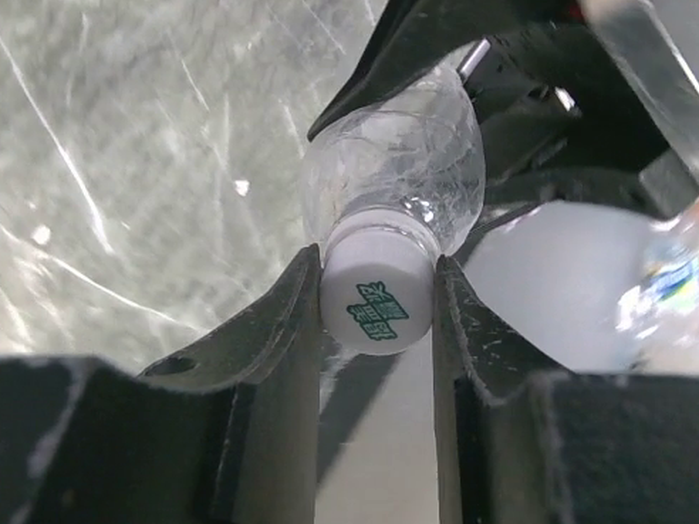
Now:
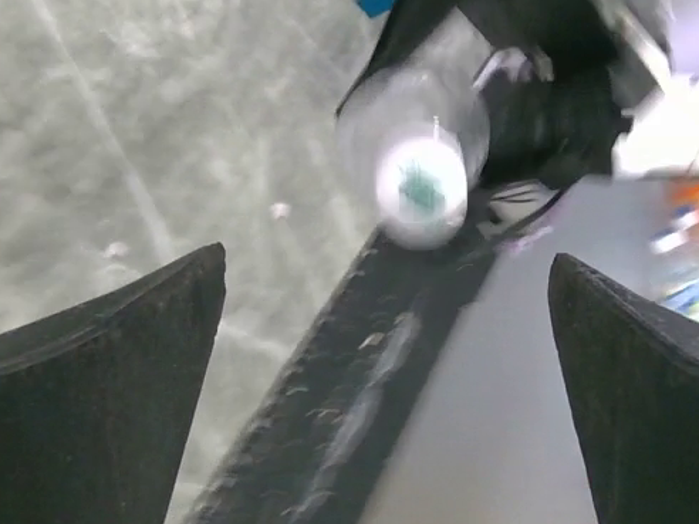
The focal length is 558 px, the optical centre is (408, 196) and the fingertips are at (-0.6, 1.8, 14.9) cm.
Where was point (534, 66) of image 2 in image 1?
[554, 95]
